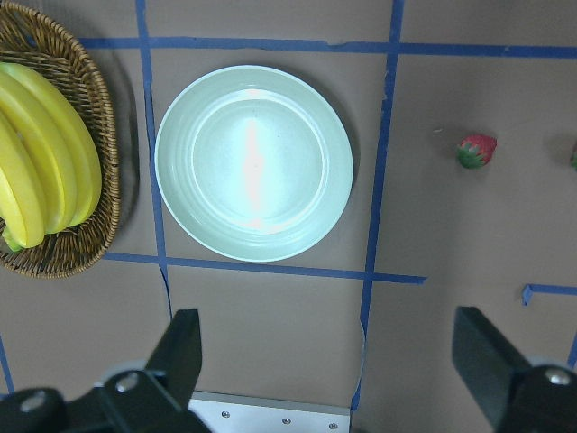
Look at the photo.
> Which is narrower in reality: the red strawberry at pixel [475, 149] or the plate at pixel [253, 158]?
the red strawberry
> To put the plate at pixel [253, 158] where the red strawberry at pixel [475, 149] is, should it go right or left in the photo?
right
